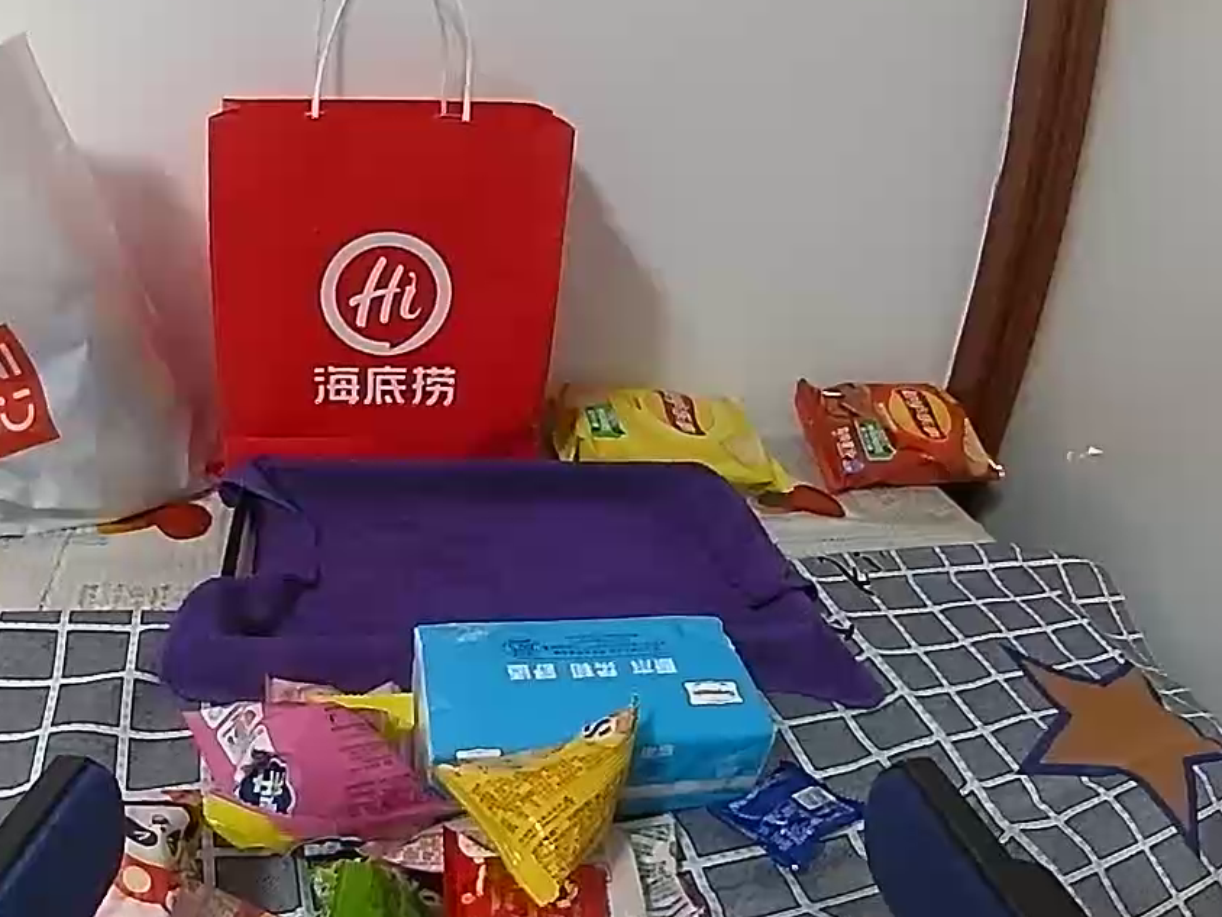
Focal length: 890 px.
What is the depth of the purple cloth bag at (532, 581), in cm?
51.3
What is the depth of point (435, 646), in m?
0.406
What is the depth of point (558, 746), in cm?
34.5
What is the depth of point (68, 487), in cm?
54.9
